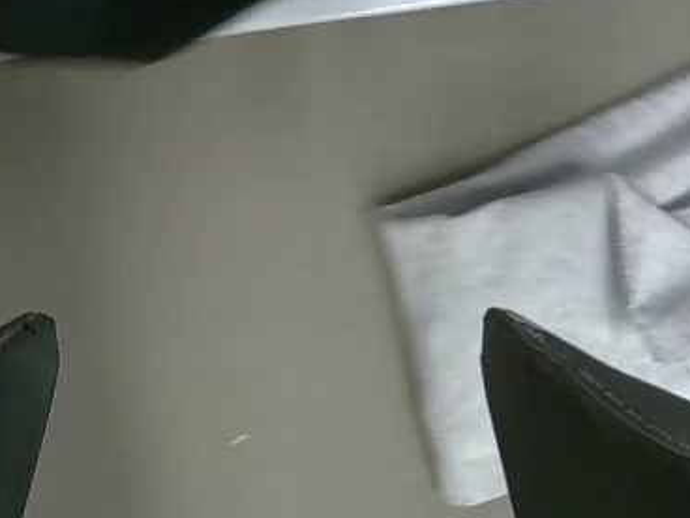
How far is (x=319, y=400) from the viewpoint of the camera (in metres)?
0.378

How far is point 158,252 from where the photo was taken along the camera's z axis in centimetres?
33.0

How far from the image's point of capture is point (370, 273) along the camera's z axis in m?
0.362

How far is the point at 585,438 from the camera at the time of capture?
0.104 m

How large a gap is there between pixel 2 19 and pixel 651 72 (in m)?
0.299

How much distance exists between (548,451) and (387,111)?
24.1 cm

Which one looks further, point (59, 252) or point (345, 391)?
point (345, 391)

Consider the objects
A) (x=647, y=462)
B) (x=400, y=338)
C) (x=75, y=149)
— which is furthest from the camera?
(x=400, y=338)

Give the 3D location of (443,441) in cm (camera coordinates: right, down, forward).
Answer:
(5.1, 9.7, 40.3)

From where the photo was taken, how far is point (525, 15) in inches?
13.41

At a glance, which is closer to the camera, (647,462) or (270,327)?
(647,462)

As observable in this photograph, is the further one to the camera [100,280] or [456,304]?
[456,304]

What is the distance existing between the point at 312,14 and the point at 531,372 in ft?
0.429

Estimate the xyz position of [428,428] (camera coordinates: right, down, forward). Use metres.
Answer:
(0.043, 0.090, 0.400)

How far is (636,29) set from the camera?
35.8 cm

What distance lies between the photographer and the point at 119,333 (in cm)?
33.8

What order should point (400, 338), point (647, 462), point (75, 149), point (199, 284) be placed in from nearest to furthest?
point (647, 462)
point (75, 149)
point (199, 284)
point (400, 338)

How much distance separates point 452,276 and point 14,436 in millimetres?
265

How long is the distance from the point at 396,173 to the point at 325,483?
6.69 inches

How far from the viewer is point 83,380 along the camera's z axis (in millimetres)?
341

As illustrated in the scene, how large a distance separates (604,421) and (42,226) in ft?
0.899

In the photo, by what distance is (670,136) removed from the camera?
37.2 cm

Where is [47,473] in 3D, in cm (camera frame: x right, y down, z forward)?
(-14.7, 10.7, 35.2)
